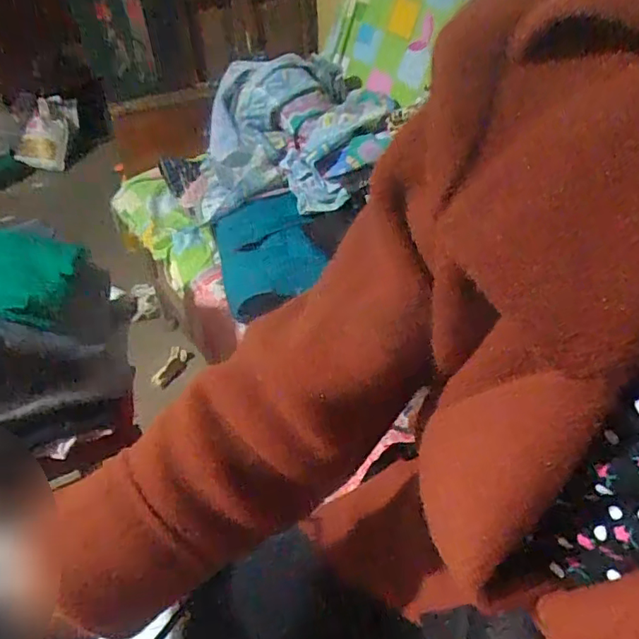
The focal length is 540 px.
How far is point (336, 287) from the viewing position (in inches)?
10.54

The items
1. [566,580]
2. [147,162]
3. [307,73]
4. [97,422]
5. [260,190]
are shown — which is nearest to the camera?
[566,580]

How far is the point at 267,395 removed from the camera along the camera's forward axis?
0.284 meters

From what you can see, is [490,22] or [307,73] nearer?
[490,22]

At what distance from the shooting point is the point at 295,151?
3.582ft

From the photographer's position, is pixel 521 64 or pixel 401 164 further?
pixel 401 164

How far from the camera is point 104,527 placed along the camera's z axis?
28.4cm

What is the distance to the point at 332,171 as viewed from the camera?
896 millimetres

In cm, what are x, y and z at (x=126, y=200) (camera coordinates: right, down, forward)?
(-41.6, -25.6, 115.9)

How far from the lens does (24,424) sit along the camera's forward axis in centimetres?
65.7

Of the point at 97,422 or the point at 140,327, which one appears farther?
the point at 140,327

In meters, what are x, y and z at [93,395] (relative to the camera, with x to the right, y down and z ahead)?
(-0.284, 0.095, 0.674)

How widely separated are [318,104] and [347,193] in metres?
0.354

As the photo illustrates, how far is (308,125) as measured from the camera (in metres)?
1.071

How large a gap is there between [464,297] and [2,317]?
549 millimetres

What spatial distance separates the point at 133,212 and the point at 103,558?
1.012 metres

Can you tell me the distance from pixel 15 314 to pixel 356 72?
906 mm

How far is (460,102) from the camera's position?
20.3 centimetres

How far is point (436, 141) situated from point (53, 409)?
612 mm

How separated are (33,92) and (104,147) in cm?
45.2

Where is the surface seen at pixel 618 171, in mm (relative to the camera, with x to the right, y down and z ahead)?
(104, -52, 188)

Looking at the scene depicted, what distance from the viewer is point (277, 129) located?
1087mm

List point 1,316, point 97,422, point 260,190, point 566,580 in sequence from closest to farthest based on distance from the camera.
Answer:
point 566,580
point 1,316
point 97,422
point 260,190
